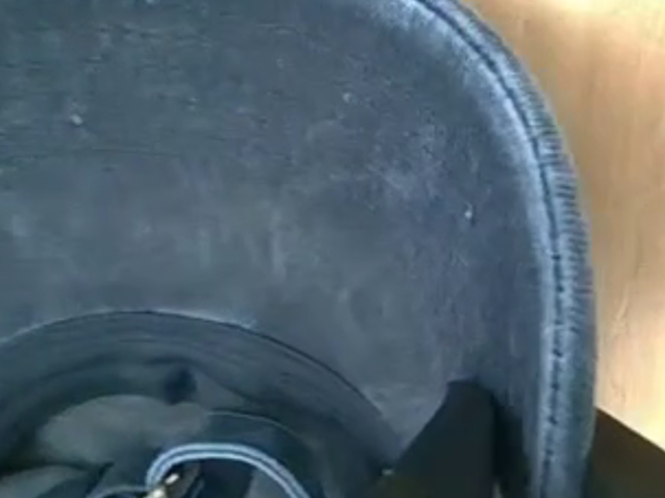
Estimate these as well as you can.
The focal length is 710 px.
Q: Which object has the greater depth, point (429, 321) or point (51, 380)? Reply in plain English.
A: Between point (429, 321) and point (51, 380), the more distant from the lens is point (51, 380).
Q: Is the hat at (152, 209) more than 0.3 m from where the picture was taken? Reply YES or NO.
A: NO
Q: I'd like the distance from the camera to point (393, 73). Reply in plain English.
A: The camera sees point (393, 73) at a depth of 0.106 m.
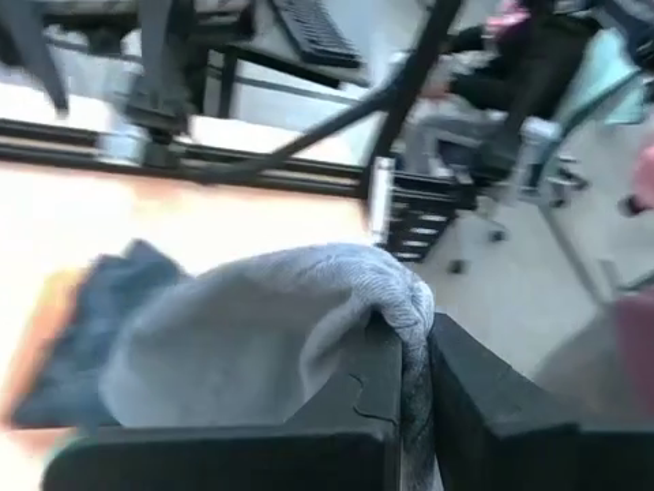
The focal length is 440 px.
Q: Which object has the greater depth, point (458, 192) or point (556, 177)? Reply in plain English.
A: Between point (458, 192) and point (556, 177), the more distant from the lens is point (556, 177).
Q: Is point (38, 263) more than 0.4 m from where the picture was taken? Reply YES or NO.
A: YES
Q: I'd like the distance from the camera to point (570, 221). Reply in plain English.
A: The camera sees point (570, 221) at a depth of 2.678 m.
